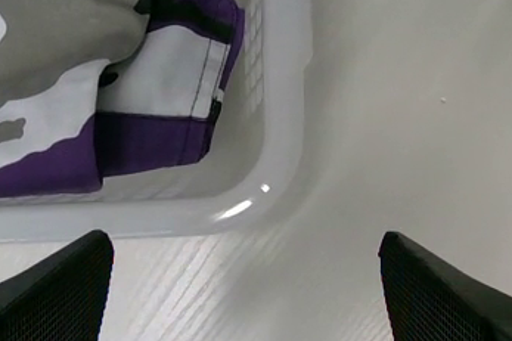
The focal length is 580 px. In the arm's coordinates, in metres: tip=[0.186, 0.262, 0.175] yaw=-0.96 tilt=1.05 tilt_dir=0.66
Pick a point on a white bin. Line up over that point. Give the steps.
White bin: at (223, 192)
Spot straight below the gripper: (278, 252)
Error right in the picture ≈ -0.014 m
Error up in the picture ≈ 0.020 m
Picture right, in the arm's axes = (cos(yaw), sin(yaw)) = (cos(-0.96), sin(-0.96)) = (0.574, -0.819)
Picture up, in the arm's axes = (-sin(yaw), cos(yaw)) = (0.819, 0.574)
Move = error right × picture right + error up × picture up = -0.014 × (0.574, -0.819) + 0.020 × (0.819, 0.574) = (0.008, 0.023) m
Goal = tip + move = (0.186, 0.262) + (0.008, 0.023) = (0.194, 0.285) m
Length of the move = √(0.008² + 0.023²) = 0.024 m
Lined up to begin with (within 0.02 m)? 0.024 ≥ 0.02, so no
